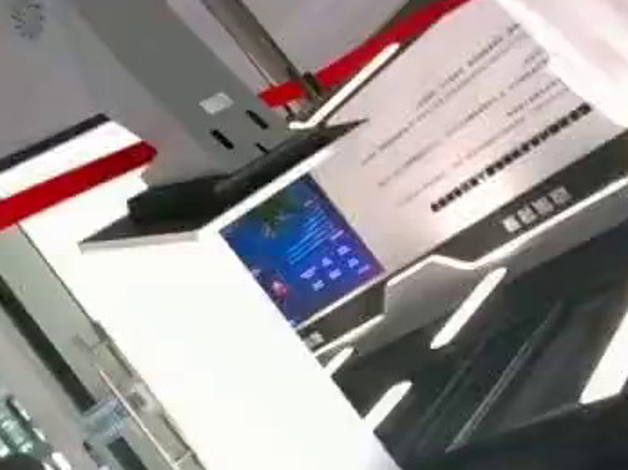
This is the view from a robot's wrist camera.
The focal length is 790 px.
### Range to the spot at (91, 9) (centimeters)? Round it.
It's roughly 130 centimeters from the lens.

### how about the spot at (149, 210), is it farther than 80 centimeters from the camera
yes

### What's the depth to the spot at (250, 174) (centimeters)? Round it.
I'd estimate 128 centimeters.

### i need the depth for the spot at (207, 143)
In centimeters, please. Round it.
That's 129 centimeters.

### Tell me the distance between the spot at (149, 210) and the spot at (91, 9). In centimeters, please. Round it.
Just about 35 centimeters.

